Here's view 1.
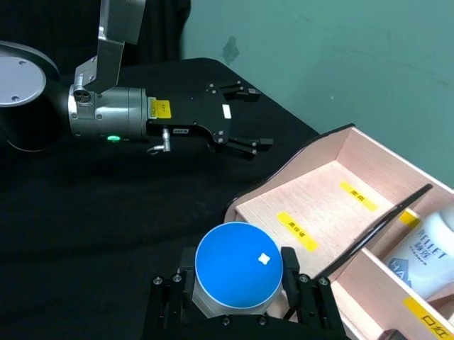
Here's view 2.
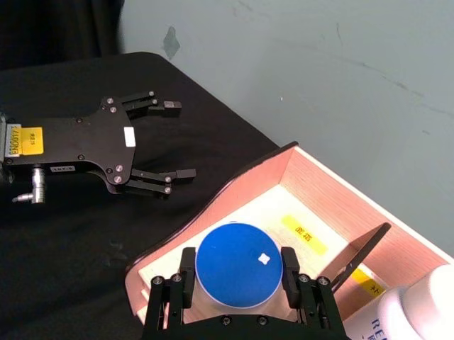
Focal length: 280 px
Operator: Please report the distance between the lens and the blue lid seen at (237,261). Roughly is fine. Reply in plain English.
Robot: The camera is separated from the blue lid seen at (237,261) by 158 mm.
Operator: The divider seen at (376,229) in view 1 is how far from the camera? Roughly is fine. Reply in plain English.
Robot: From the lens, the divider seen at (376,229) in view 1 is about 250 mm away.
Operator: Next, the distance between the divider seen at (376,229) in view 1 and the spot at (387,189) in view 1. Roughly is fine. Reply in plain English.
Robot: The straight-line distance between the divider seen at (376,229) in view 1 and the spot at (387,189) in view 1 is 104 mm.
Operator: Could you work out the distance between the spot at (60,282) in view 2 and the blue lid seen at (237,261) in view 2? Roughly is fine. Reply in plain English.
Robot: A string stretched from the spot at (60,282) in view 2 to the blue lid seen at (237,261) in view 2 would measure 221 mm.
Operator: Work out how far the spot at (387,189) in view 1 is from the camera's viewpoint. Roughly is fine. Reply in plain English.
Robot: The camera depth at the spot at (387,189) in view 1 is 331 mm.
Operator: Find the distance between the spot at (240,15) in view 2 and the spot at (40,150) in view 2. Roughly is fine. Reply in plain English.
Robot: As the crow flies, the spot at (240,15) in view 2 to the spot at (40,150) in view 2 is 389 mm.
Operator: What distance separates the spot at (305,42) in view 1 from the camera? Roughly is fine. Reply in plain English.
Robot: In camera coordinates, the spot at (305,42) in view 1 has a depth of 550 mm.
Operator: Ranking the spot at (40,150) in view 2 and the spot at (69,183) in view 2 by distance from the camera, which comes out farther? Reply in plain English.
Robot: Measured from the camera, the farther of the spot at (40,150) in view 2 and the spot at (69,183) in view 2 is the spot at (69,183) in view 2.
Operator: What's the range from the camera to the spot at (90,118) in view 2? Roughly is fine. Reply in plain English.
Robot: The depth of the spot at (90,118) in view 2 is 246 mm.
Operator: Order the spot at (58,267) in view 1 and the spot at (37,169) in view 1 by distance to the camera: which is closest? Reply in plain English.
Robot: For the spot at (58,267) in view 1 versus the spot at (37,169) in view 1, closer to the camera is the spot at (58,267) in view 1.
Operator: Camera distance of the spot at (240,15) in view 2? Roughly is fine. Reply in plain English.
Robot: The camera is separated from the spot at (240,15) in view 2 by 469 mm.
